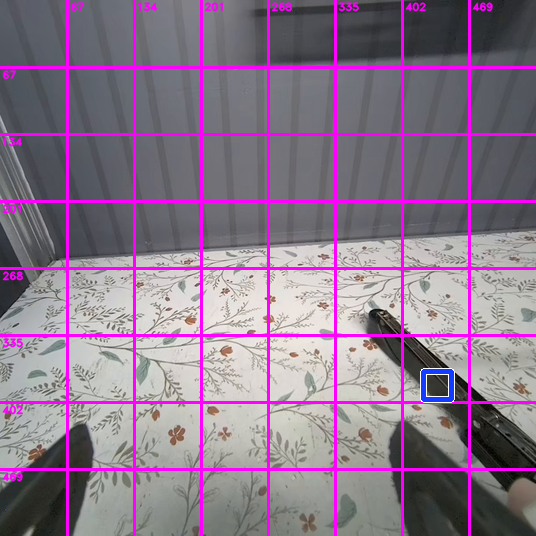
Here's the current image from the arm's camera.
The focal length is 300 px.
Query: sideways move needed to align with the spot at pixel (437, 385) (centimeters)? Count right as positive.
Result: 19.1
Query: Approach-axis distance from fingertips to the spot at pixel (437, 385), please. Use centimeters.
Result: 14.7
